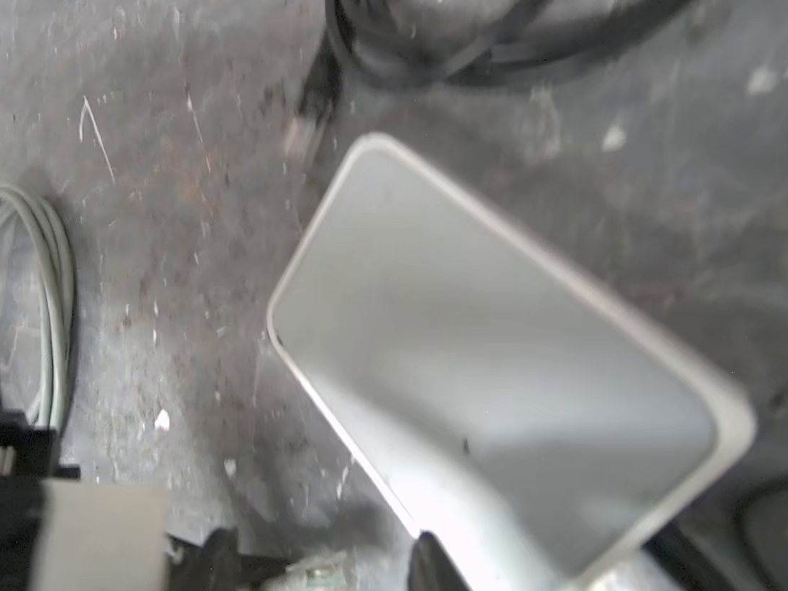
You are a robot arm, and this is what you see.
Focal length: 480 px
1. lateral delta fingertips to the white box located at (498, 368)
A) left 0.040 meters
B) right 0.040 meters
B
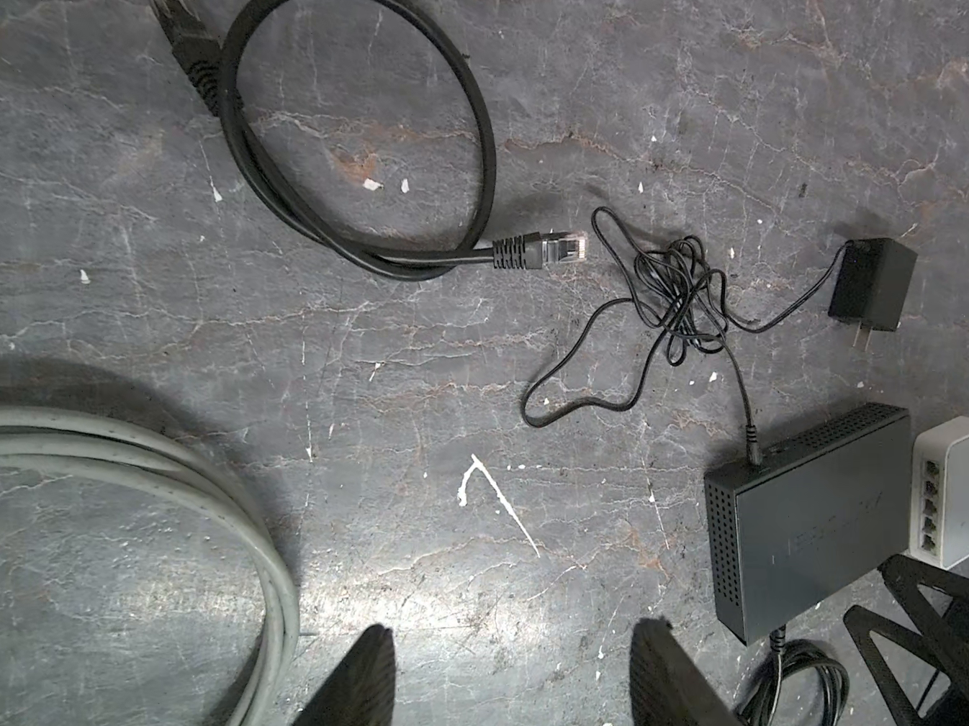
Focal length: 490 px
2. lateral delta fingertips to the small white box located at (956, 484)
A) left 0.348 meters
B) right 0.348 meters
B
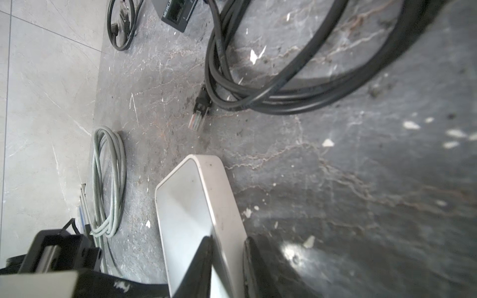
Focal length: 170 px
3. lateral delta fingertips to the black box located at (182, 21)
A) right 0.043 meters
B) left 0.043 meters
B
